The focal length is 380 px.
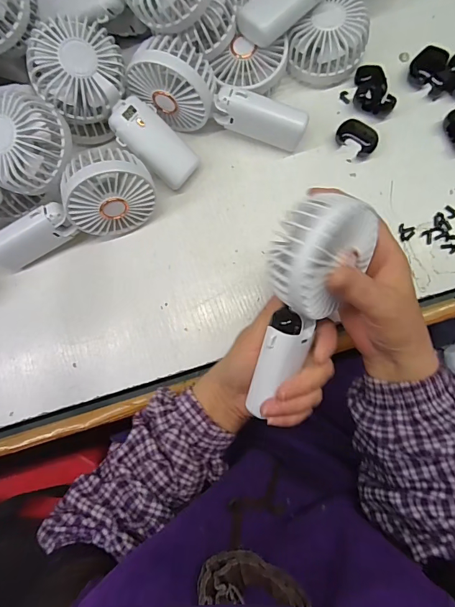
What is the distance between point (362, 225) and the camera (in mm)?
256

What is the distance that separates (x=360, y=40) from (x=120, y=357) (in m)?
0.407

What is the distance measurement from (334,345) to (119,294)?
9.15 inches

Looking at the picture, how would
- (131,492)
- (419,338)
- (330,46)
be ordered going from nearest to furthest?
(419,338) < (131,492) < (330,46)

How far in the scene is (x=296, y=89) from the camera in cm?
42.2

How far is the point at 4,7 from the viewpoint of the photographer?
1.049 ft

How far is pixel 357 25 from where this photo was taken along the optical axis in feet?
1.232

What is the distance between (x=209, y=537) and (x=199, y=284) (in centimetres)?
22.8

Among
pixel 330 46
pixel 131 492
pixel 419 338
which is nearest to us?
pixel 419 338

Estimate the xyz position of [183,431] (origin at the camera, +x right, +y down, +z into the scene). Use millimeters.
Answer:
(-40, 114, 338)

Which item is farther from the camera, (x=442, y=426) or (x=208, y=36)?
(x=208, y=36)

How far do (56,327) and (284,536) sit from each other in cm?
30.4

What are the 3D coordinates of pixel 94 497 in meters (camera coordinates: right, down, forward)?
(-0.121, 0.175, 0.344)

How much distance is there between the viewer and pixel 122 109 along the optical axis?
370mm

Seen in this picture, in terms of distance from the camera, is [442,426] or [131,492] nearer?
[442,426]

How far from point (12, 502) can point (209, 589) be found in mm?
620

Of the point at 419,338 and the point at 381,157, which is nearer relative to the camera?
the point at 419,338

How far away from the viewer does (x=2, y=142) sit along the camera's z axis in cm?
33.1

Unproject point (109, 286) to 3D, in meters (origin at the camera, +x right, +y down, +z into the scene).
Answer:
(-0.129, -0.018, 0.410)

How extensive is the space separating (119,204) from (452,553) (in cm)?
41.1

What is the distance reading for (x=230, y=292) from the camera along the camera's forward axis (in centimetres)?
39.9

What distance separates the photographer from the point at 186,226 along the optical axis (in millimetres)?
410

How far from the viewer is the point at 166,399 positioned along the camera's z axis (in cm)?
35.7
